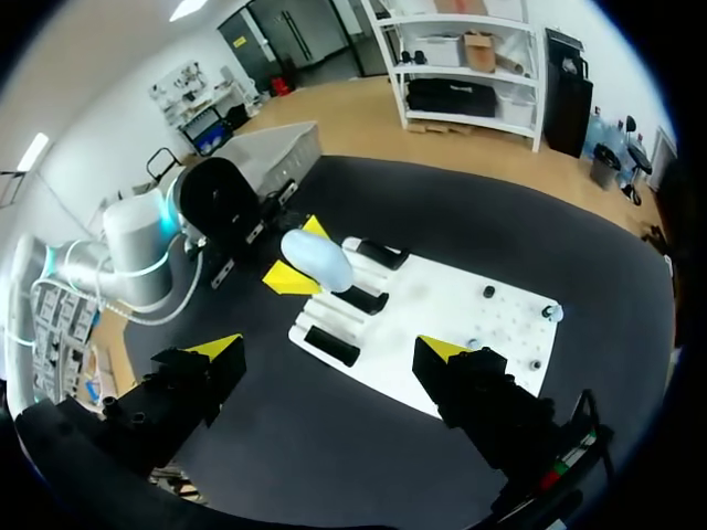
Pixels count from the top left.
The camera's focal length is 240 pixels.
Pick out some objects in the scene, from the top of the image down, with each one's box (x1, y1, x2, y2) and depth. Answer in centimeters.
white metal shelf: [405, 110, 535, 138]; 121.6 cm
white plastic box: [214, 121, 323, 197]; 56.9 cm
white pegboard tray: [289, 237, 558, 417]; 24.0 cm

